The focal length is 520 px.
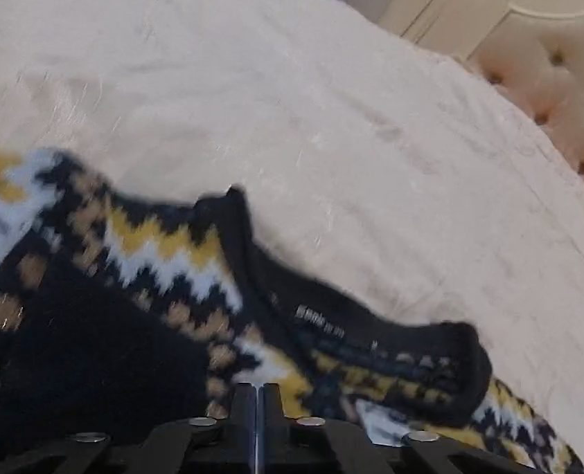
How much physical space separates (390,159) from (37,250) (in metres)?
0.353

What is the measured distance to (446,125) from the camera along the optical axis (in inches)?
28.64

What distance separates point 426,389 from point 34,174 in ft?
0.705

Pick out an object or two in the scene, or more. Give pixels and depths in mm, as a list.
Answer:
- cream bed (196,80): 323 mm

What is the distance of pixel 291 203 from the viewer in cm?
29.7

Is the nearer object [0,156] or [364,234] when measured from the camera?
[0,156]

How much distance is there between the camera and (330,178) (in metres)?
0.351

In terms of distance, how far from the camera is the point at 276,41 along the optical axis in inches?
18.90

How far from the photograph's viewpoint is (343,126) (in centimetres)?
44.1

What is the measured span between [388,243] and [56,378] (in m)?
0.250

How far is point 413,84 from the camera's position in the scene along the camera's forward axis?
2.482ft

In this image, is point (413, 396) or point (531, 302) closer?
point (413, 396)

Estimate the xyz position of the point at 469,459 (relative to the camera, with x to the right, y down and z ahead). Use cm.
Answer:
(3.3, 3.9, 8.4)

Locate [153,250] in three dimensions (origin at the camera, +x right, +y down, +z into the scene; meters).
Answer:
(-0.055, 0.005, 0.200)

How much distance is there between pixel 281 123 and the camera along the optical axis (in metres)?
0.361

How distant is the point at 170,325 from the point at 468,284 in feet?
0.911

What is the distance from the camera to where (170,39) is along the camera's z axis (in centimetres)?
34.2

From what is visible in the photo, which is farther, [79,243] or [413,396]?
[413,396]
